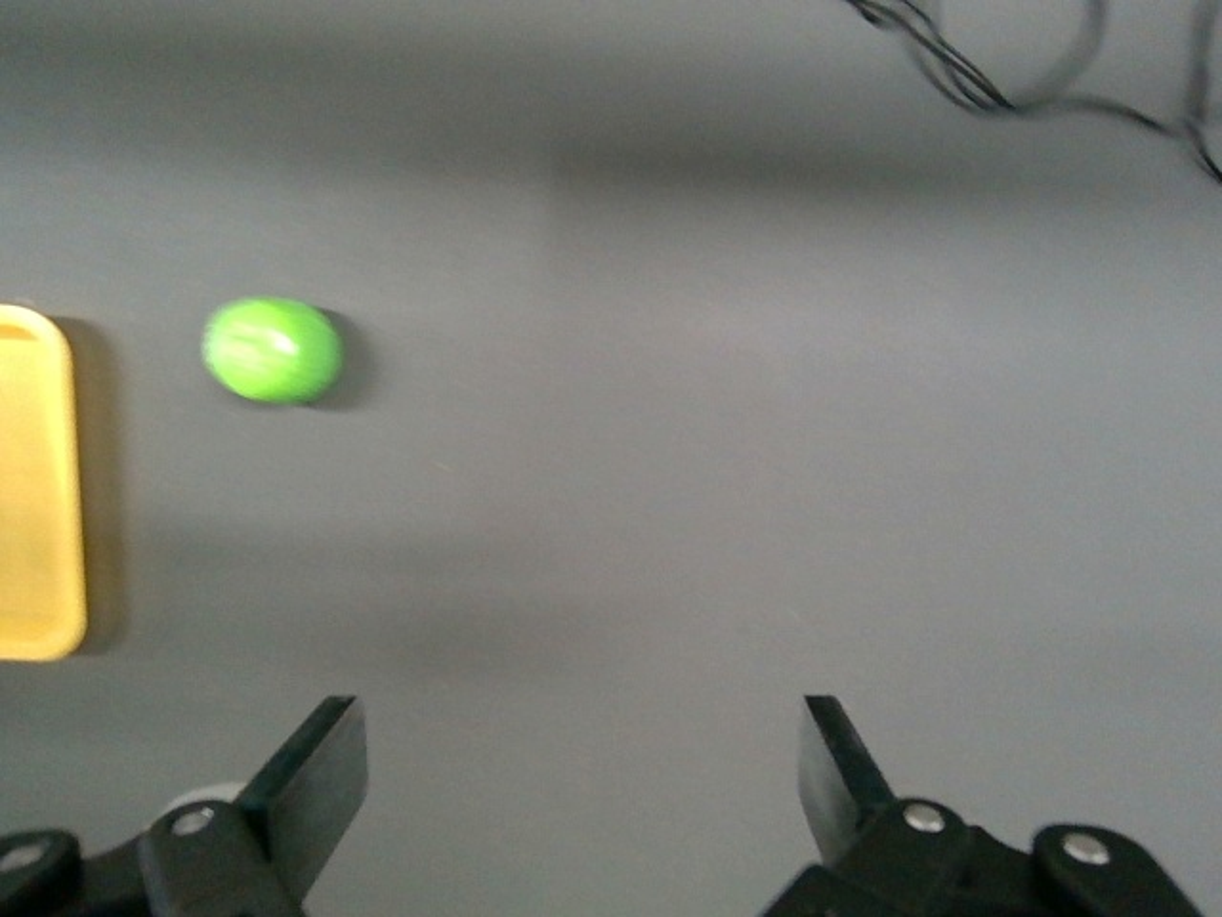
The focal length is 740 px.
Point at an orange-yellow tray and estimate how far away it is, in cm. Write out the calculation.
Location: (41, 472)
Opposite edges: (42, 318), (42, 660)
Span in the image = 660 - 318 = 342 px
Actual span ~ 26.1 cm
Depth = focal length * actual span / span in the image = 740 * 26.1 / 342 = 56.5 cm
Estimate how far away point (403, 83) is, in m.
0.525
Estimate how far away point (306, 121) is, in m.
0.529
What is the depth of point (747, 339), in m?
0.547
